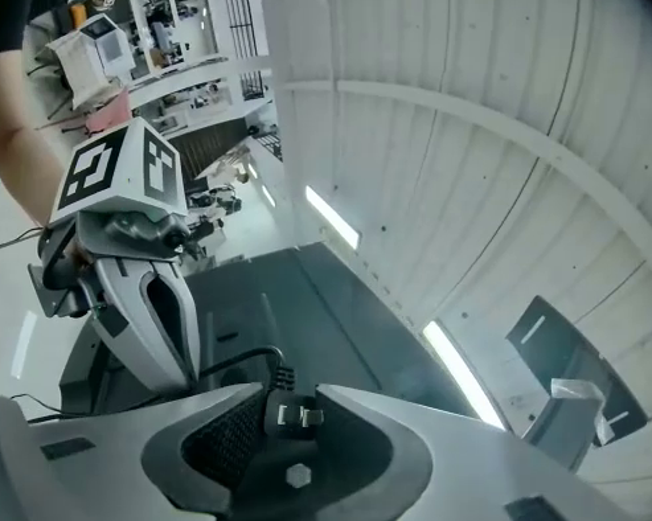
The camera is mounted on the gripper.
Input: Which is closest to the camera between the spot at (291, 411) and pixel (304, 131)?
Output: spot at (291, 411)
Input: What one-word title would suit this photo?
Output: Robotics
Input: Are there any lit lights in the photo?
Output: Yes, there are bright strip lights.
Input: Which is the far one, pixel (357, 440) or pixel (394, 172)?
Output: pixel (394, 172)
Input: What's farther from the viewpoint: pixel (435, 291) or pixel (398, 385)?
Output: pixel (435, 291)
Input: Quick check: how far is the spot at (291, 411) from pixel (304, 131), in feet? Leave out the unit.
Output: 11.9
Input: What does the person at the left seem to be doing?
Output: Holding a hand-held gripper device
